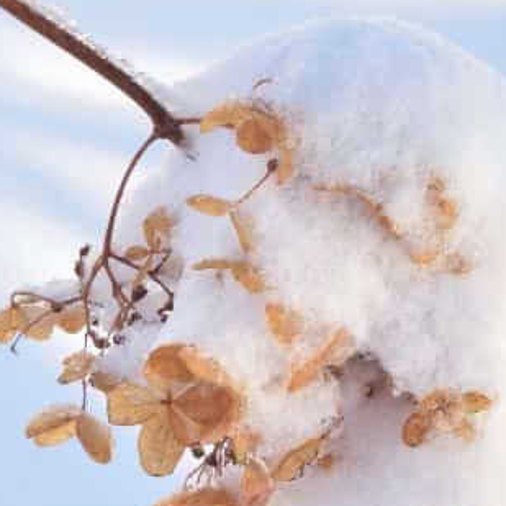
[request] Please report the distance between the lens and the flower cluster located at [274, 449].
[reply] I'd estimate 58.3 centimeters.
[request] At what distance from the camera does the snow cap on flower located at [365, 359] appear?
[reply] That's 59.1 centimeters.
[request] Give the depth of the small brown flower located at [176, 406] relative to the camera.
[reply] 57.6 centimeters from the camera.
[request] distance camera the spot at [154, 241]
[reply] 61.2 centimeters, roughly.
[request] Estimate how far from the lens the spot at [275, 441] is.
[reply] 58.3 centimeters or so.
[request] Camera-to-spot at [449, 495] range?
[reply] Estimated at 58.7 centimeters.
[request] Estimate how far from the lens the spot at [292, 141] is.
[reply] It's 58.3 centimeters away.
